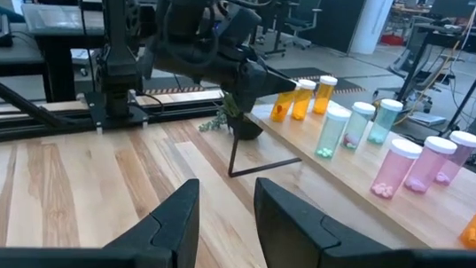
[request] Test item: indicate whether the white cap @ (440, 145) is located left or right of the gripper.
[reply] right
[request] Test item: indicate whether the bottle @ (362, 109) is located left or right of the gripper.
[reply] right
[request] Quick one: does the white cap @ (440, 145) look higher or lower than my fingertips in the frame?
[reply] higher
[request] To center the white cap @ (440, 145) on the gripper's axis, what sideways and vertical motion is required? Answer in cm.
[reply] right by 23.8 centimetres; down by 5.1 centimetres
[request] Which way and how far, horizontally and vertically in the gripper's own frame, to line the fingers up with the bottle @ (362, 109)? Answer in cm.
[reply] right by 20.6 centimetres; down by 3.7 centimetres
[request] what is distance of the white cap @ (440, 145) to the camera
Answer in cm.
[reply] 29.3 centimetres
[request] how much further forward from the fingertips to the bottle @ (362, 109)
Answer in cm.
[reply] 27.5 centimetres
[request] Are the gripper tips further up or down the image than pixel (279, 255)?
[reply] up
